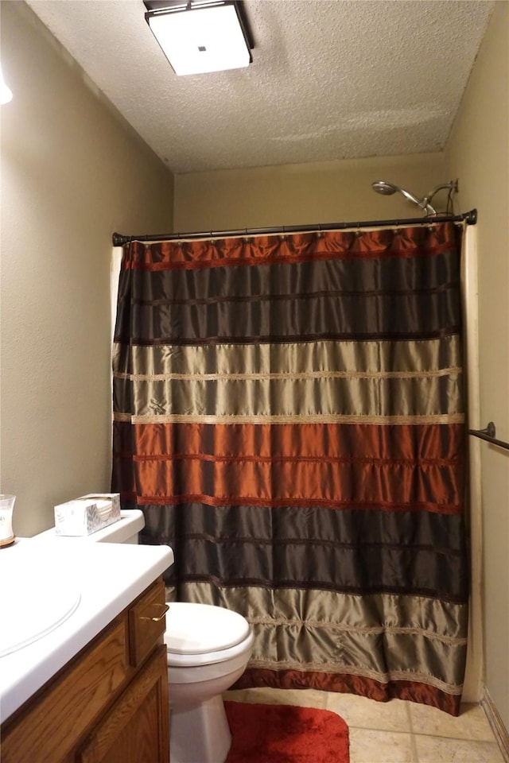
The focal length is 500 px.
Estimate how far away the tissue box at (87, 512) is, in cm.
161.3
